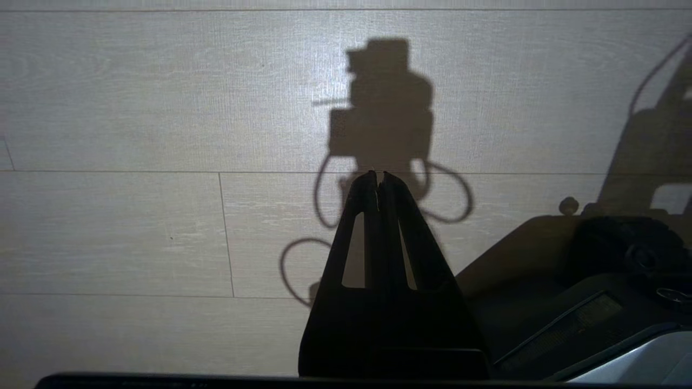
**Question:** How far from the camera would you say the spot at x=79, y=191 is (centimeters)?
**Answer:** 48.4 cm

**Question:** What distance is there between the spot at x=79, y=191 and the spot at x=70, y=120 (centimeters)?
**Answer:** 9.8 cm

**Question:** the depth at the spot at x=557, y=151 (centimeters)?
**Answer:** 45.2 cm

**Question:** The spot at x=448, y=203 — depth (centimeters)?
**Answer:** 47.7 cm

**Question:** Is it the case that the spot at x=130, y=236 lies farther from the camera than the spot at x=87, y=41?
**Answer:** yes

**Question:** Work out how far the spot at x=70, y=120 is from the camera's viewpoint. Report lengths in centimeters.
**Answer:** 45.2 cm

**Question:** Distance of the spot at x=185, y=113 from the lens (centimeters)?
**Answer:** 44.4 cm

